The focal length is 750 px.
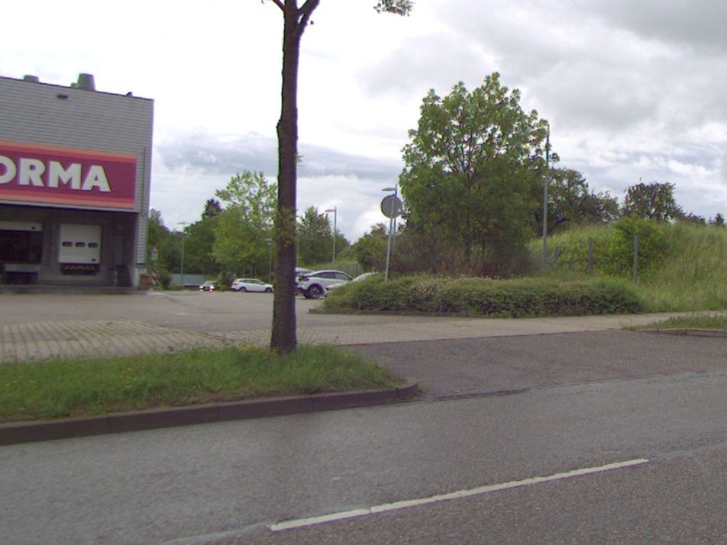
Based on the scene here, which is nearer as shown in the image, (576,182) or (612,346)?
(612,346)

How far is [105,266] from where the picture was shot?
5671 centimetres

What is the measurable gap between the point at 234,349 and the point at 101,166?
149 feet

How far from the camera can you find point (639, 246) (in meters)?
25.3

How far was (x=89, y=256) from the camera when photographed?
56549mm

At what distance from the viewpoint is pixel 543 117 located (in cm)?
2252

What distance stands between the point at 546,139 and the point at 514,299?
7976 millimetres

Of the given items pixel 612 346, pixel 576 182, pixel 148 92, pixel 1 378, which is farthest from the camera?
pixel 576 182

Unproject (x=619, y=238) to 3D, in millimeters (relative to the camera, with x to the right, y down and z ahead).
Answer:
(8964, -1132, 25502)

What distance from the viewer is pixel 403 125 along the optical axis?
23.2 meters

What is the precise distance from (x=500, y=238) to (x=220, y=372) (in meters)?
15.7

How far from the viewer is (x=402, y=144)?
2290 cm

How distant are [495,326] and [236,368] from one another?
5.90 meters

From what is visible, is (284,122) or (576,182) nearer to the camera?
(284,122)

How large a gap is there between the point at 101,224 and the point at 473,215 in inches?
1558

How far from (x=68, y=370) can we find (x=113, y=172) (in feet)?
152

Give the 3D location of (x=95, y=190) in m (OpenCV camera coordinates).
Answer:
(-17.42, -5.26, 51.15)

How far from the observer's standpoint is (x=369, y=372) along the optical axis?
869cm

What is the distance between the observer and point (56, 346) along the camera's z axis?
10.7 meters

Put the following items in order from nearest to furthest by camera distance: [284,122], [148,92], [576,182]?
1. [284,122]
2. [148,92]
3. [576,182]

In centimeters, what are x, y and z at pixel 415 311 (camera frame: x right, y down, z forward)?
(110, 77, 1538)

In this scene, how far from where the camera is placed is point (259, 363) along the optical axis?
8.78 metres

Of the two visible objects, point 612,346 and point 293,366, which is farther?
point 612,346
